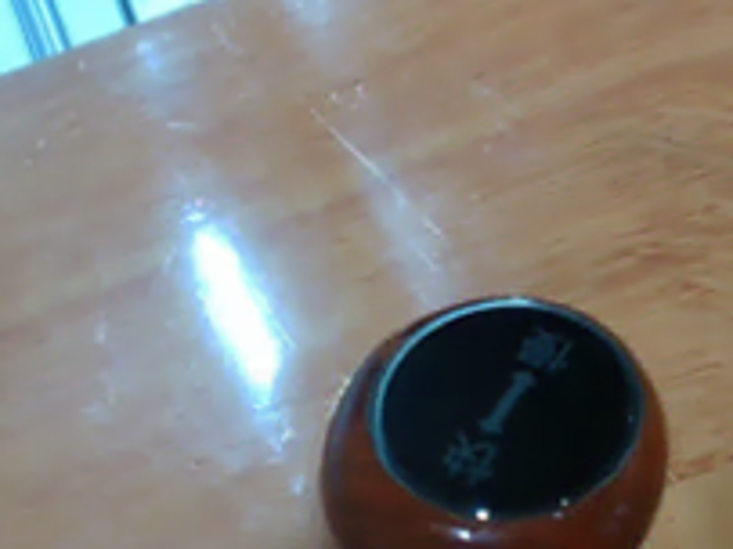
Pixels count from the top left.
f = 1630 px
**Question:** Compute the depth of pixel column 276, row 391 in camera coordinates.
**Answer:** Maybe 0.428 m.

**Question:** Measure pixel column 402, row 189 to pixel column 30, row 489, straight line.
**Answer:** About 0.126 m apart.

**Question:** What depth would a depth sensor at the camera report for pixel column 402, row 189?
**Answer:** I'd say 0.436 m.

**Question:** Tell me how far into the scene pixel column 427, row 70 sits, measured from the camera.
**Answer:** Estimated at 0.440 m.

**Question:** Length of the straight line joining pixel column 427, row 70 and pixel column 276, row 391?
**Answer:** ~0.095 m

